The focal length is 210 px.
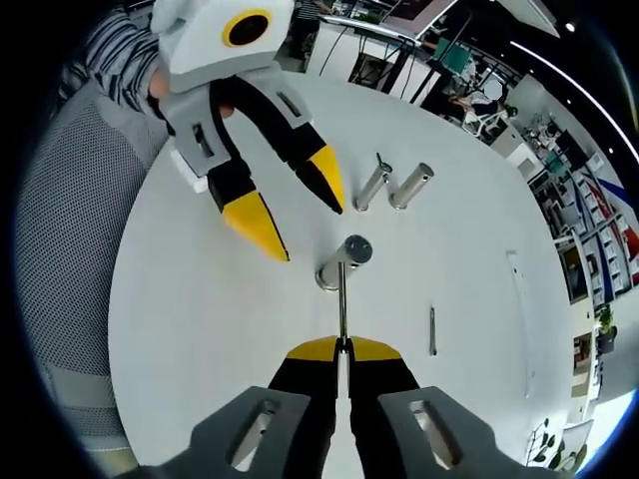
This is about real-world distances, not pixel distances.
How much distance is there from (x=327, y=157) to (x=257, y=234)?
0.237 ft

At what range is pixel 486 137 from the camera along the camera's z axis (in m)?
2.333

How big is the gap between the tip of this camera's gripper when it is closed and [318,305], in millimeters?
50

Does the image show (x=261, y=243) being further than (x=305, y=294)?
No

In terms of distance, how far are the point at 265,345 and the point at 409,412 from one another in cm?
12.9

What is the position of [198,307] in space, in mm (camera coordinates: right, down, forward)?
(-107, 50, 140)

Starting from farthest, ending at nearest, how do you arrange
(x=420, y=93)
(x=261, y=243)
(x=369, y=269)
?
(x=420, y=93)
(x=369, y=269)
(x=261, y=243)

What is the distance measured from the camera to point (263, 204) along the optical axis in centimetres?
11.0

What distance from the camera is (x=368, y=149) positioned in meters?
0.287

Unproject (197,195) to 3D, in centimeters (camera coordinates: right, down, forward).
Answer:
(-13.7, -5.1, 18.1)

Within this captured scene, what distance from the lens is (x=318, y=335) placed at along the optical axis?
16.1cm

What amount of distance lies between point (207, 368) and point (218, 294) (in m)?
0.062

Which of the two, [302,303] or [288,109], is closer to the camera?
[288,109]

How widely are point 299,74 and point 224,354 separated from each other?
0.531m

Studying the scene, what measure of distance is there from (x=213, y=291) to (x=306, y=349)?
105 mm

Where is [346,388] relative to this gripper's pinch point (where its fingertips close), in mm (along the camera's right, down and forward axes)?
(8, 58, 22)

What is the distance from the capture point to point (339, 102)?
338 mm

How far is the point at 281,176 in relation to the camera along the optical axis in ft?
0.718

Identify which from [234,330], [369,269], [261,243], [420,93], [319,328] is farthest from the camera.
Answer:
[420,93]

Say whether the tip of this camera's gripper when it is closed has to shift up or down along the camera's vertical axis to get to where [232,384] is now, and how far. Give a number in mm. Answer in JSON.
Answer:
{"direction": "down", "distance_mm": 45}

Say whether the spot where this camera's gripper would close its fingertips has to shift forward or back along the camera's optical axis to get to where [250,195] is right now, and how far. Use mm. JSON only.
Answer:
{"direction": "back", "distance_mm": 19}

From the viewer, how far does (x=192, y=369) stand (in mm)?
117

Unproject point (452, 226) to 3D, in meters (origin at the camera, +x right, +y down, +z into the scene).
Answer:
(0.174, -0.028, 0.270)

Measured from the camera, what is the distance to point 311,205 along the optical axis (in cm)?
21.3

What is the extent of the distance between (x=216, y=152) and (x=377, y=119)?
34.6 centimetres

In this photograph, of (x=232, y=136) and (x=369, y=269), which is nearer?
(x=369, y=269)

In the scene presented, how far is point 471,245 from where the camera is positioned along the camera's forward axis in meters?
0.267
